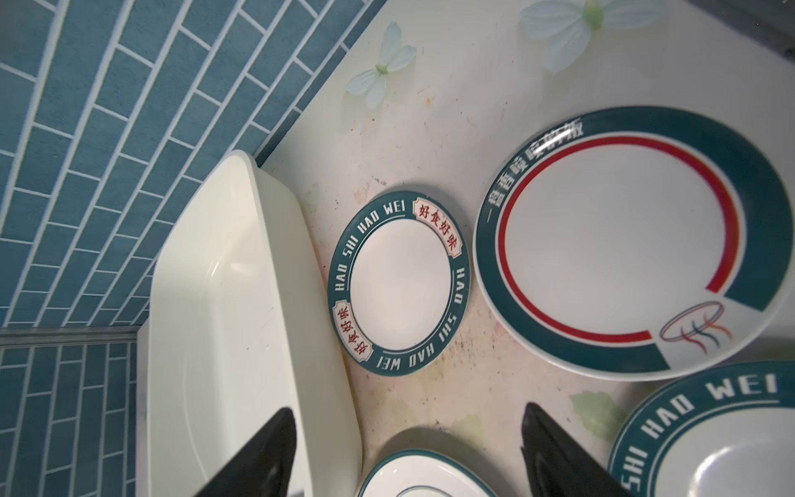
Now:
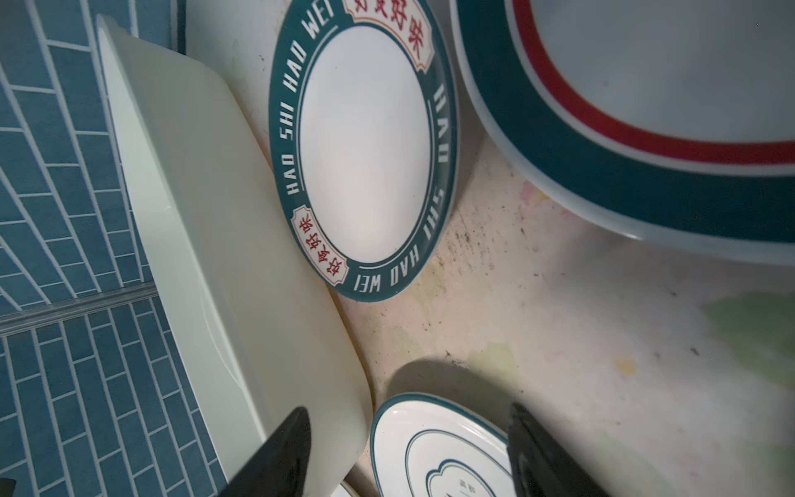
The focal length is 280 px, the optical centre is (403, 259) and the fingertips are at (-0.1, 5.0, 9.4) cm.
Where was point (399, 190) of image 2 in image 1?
[423, 309]
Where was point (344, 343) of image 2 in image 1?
[350, 408]
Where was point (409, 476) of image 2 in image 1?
out of view
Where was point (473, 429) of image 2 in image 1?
[455, 473]
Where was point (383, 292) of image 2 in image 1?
[401, 370]
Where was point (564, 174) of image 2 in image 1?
[515, 324]
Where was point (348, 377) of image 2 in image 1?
[349, 436]
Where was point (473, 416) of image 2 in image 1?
[455, 462]
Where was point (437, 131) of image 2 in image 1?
[456, 287]
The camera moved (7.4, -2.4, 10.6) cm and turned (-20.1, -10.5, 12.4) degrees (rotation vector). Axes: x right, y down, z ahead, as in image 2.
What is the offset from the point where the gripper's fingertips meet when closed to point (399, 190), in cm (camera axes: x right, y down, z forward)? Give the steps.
Match in image 1: (423, 309)
Lens distortion: small
With the camera's turn undone = (423, 309) rotated by (20.1, 10.5, -12.4) degrees = (476, 199)
Disparity in x = 476 - 399 = 77 px
Pixels from centre = 476 - 403 = 73 px
Depth = (focal length · move right - pixels from centre · move ahead) / disparity = (280 · 7.4 - 73 · 10.6) / 77 = (2072 - 773.8) / 77 = 1298.2 / 77 = 16.9 cm
Right of the camera ≈ -0.2 cm
Down from the camera ≈ -3.9 cm
Offset = (right, down, depth) - fingertips = (-0.2, -3.9, 16.9) - (-0.1, 5.0, 9.4) = (-0.1, -8.9, 7.5) cm
Would the fingertips close on that exact spot? no
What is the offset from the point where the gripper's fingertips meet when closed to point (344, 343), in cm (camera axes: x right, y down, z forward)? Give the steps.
Match in image 1: (350, 408)
Lens distortion: small
With the camera's turn undone = (350, 408) rotated by (20.1, 10.5, -12.4) degrees = (424, 299)
Disparity in x = 424 - 344 = 80 px
Pixels from centre = 424 - 403 = 21 px
Depth = (focal length · move right - pixels from centre · move ahead) / disparity = (280 · 7.4 - 21 · 10.6) / 80 = (2072 - 222.6) / 80 = 1849.4 / 80 = 23.1 cm
Right of the camera ≈ -4.9 cm
Down from the camera ≈ 6.5 cm
Offset = (right, down, depth) - fingertips = (-4.9, 6.5, 23.1) - (-0.1, 5.0, 9.4) = (-4.8, 1.5, 13.7) cm
Would the fingertips close on that exact spot? no
